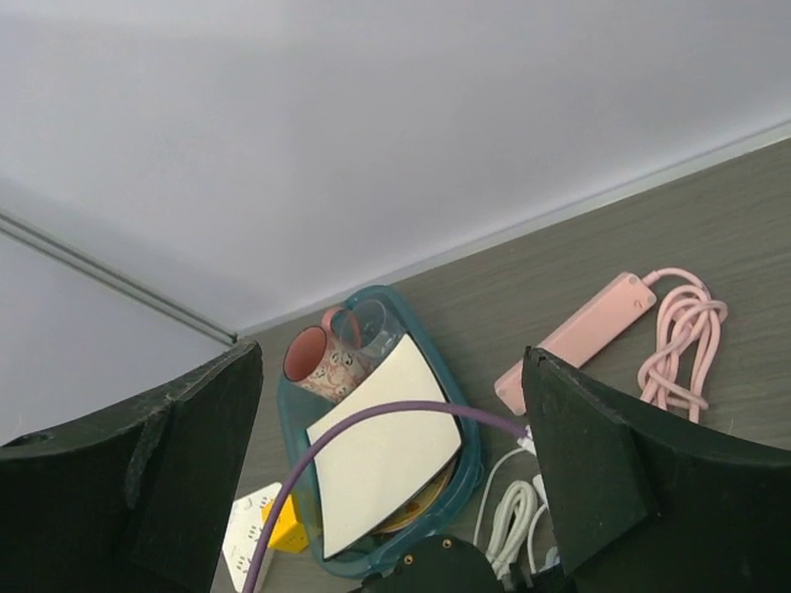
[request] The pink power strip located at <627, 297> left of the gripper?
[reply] No
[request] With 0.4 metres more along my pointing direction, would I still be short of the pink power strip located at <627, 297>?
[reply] No
